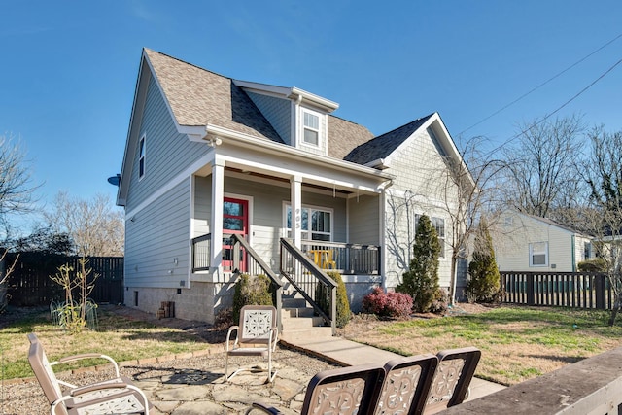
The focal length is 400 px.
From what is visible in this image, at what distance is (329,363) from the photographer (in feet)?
19.7

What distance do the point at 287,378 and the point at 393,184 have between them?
8198 mm

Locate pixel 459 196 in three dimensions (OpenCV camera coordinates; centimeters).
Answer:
(468, -34, 1263)

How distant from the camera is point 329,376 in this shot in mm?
1883

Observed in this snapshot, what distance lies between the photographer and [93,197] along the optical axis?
30.1 meters

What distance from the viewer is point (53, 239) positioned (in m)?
15.6

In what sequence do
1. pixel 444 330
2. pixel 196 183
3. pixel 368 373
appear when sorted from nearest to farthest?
1. pixel 368 373
2. pixel 444 330
3. pixel 196 183

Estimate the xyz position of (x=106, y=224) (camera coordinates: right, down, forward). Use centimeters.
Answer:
(-1516, 122, 2967)

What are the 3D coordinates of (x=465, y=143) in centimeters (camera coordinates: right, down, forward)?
(488, -203, 1267)

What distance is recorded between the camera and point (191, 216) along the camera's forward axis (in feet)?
32.4

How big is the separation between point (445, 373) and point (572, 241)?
20658mm

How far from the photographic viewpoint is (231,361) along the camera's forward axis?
19.8 ft

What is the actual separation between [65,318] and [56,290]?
21.3 feet

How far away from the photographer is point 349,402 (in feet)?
6.72

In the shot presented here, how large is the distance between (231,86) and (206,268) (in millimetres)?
6844

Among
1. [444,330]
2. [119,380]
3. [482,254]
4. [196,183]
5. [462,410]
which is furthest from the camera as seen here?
[482,254]

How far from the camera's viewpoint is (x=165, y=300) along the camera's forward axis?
37.2 feet

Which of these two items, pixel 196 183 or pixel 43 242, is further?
pixel 43 242

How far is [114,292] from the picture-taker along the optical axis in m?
16.4

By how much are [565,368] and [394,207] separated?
1084cm

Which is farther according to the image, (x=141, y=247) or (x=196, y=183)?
(x=141, y=247)

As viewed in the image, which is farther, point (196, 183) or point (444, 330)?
point (196, 183)

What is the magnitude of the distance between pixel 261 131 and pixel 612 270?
963 centimetres
